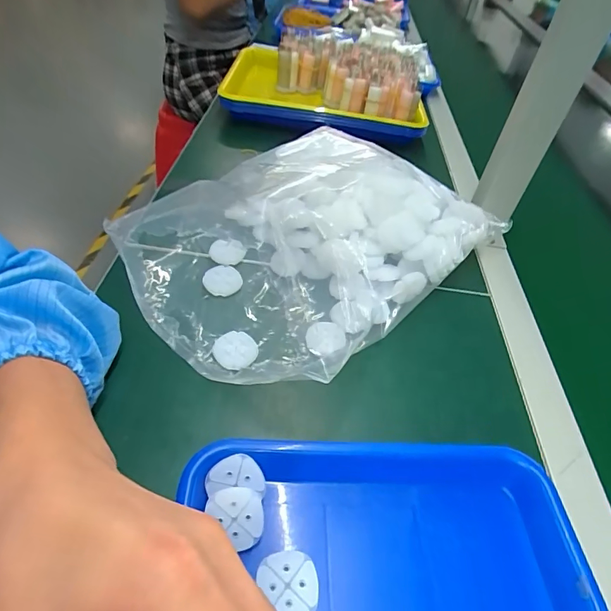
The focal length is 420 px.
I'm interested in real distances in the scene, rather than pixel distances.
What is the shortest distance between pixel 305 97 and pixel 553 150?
43.3 centimetres

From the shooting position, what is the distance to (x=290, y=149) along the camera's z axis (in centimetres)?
47.1

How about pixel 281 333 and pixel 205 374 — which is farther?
pixel 281 333

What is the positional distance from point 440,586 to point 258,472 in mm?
128

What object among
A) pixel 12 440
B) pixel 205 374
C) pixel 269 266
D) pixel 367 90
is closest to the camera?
pixel 12 440

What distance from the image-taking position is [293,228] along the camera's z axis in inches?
18.05

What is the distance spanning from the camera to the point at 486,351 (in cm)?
38.3

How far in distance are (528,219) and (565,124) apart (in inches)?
4.55

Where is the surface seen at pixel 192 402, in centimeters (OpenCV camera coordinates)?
(-8.8, 7.6, 32.6)

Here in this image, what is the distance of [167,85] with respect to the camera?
1102 millimetres

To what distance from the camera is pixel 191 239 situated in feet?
1.47

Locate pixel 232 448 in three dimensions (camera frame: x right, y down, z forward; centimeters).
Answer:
(-4.8, 9.3, 27.3)

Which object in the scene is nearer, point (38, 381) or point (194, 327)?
point (38, 381)

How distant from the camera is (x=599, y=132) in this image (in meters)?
0.39

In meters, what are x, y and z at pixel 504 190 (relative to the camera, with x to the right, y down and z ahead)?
(0.212, -0.123, 0.445)

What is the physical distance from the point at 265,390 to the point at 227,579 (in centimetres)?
17.8

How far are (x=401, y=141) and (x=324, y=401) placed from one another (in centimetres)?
48.6

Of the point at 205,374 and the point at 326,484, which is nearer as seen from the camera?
the point at 326,484

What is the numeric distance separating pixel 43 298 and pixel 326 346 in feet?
0.70

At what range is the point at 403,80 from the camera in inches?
23.84

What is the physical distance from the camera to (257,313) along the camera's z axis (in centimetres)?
39.5

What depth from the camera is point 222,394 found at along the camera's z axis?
323 mm

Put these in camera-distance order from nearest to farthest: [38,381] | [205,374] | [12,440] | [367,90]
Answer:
[12,440] → [38,381] → [205,374] → [367,90]
